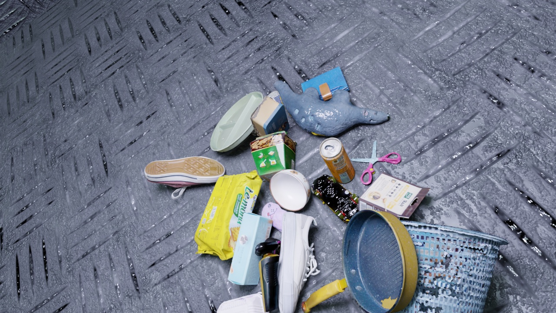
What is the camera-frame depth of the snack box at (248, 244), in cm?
100.5
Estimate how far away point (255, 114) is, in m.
1.22
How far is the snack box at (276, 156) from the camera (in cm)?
111.3
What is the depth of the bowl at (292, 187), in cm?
105.5
